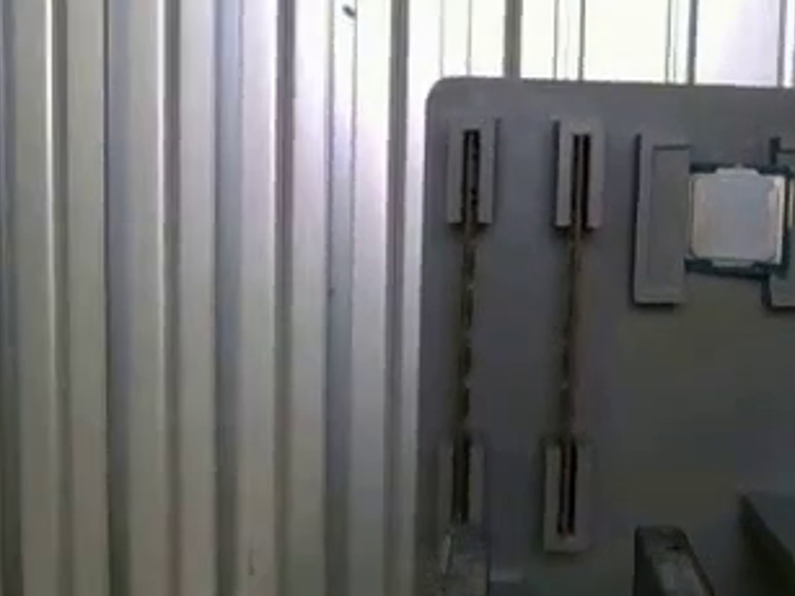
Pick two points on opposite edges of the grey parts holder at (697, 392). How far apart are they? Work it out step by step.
Physical size ≈ 17.0 cm
Edges: (707, 570), (723, 88)
Size in the image = √((723 − 707)² + (570 − 88)²) = 482 px
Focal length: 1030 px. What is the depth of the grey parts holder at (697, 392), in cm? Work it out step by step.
Depth = focal length × physical size ÷ size in the image = 1030 × 17.0 ÷ 482 = 36.3 cm
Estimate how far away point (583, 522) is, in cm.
34.6
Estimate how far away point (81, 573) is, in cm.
37.3
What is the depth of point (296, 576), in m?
0.374
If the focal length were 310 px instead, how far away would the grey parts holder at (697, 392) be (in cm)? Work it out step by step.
Depth = focal length × physical size ÷ size in the image = 310 × 17.0 ÷ 482 = 10.9 cm
